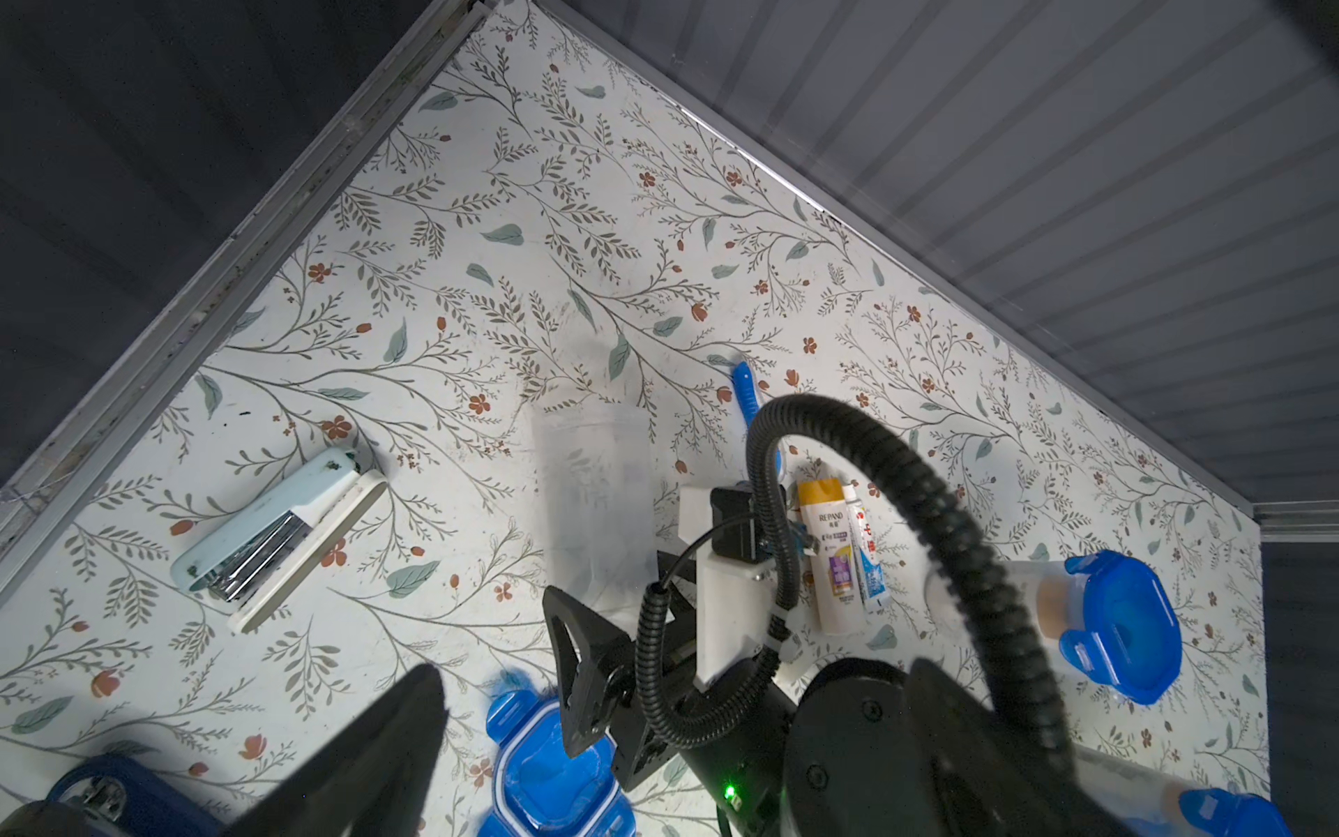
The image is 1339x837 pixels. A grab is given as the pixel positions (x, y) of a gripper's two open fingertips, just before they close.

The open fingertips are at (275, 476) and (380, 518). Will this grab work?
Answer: Yes

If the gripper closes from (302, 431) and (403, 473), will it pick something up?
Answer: No

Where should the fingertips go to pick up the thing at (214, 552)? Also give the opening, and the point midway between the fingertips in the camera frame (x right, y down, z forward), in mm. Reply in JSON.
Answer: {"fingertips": [[250, 492], [341, 568]], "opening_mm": 69, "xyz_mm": [-230, 65, 291]}

